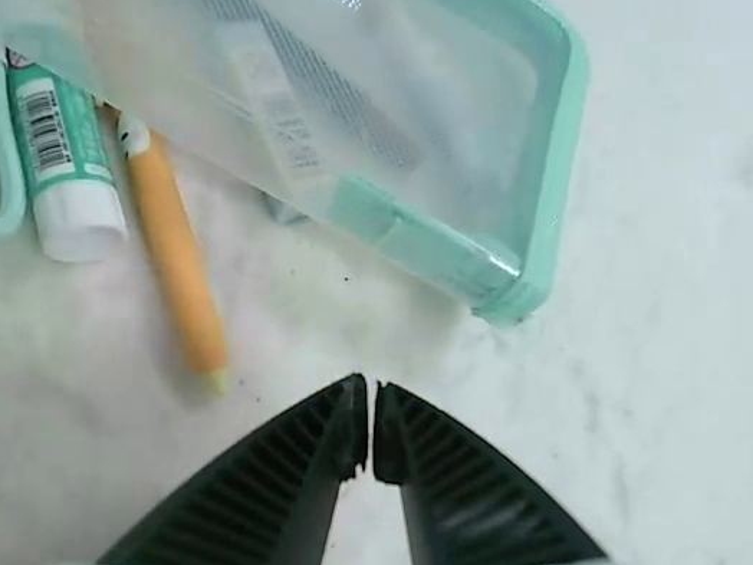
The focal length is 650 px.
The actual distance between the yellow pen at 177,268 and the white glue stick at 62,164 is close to 3 cm.
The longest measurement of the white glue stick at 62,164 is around 5 cm.
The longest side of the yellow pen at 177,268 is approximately 7 cm.
